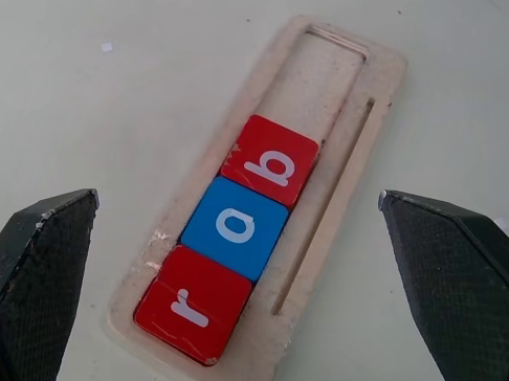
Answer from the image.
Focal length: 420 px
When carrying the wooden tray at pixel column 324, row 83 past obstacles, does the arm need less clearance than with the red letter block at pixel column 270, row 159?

No.

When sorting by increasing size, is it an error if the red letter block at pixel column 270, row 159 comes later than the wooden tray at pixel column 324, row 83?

Yes.

